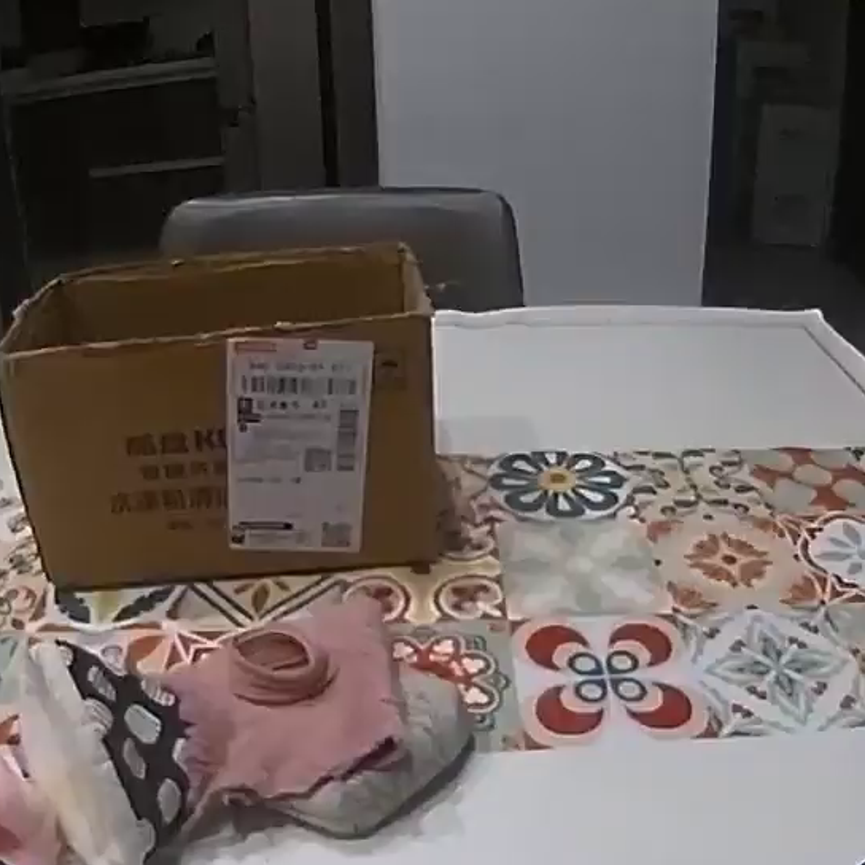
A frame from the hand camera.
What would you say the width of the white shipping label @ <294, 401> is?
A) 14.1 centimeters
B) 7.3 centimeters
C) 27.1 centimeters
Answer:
B
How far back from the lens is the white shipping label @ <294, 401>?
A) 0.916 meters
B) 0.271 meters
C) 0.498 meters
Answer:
C
